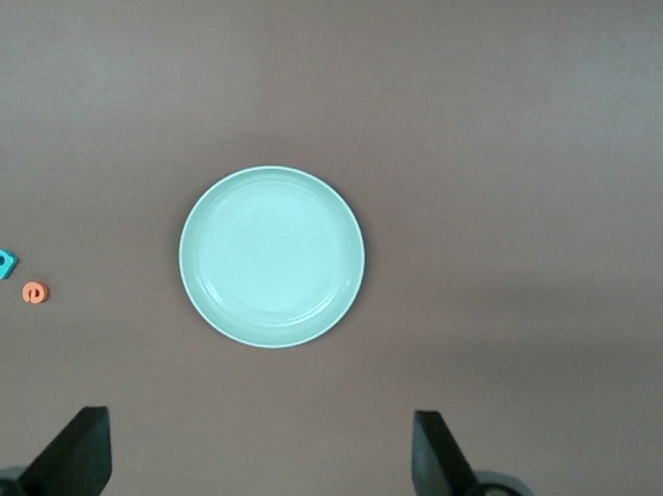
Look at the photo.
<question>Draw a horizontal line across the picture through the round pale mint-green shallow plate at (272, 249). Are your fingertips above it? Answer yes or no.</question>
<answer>No</answer>
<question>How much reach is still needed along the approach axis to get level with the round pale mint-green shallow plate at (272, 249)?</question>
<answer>About 41.1 centimetres</answer>
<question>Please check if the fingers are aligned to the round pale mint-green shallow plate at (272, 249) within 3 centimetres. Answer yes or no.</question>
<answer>Yes</answer>
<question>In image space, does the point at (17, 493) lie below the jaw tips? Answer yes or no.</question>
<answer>Yes</answer>
